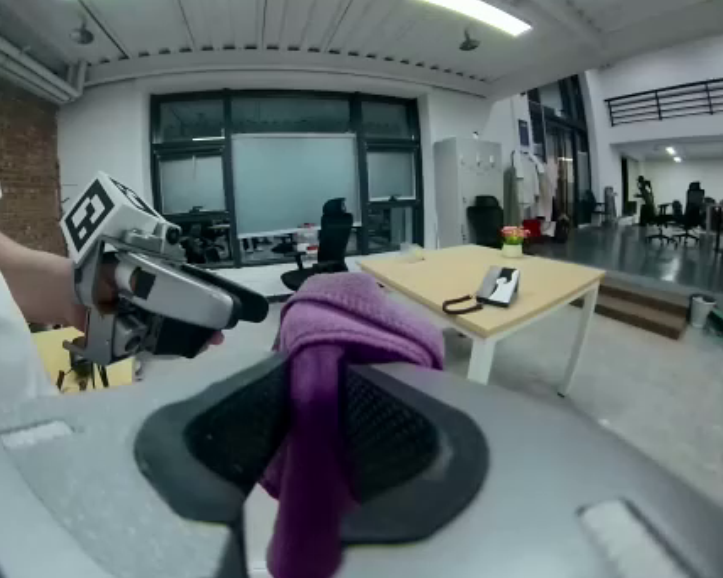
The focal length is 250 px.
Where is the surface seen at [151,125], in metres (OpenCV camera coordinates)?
(-2.243, -1.676, 1.814)

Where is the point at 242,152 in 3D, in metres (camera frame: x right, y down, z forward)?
(-1.301, -1.480, 2.362)

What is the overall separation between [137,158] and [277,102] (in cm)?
169.6

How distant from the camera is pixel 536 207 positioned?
325.7cm

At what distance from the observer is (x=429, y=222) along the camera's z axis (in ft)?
11.137

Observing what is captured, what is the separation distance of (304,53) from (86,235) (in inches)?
117.36

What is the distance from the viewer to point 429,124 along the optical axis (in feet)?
8.797

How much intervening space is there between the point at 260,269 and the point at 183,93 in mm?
2275

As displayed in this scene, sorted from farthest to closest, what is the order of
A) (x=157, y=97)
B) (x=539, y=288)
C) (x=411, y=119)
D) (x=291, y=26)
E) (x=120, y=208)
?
(x=411, y=119), (x=157, y=97), (x=291, y=26), (x=539, y=288), (x=120, y=208)

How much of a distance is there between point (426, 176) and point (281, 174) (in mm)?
1881

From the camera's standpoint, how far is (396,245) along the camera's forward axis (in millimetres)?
3379

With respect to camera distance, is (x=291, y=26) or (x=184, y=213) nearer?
(x=291, y=26)

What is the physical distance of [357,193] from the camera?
9.698 ft

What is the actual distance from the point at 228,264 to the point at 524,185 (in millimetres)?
3742

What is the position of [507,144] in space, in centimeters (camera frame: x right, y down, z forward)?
(213.8, -189.8, 308.6)

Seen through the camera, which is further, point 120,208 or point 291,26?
point 291,26

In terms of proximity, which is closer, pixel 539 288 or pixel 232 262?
pixel 539 288

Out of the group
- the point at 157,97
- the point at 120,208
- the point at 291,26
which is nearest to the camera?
the point at 120,208

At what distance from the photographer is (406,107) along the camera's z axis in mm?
2851

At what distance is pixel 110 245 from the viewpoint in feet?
0.475

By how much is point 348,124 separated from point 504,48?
200.3cm

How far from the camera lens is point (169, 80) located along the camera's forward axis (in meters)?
1.584

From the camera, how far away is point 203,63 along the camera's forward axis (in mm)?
1600
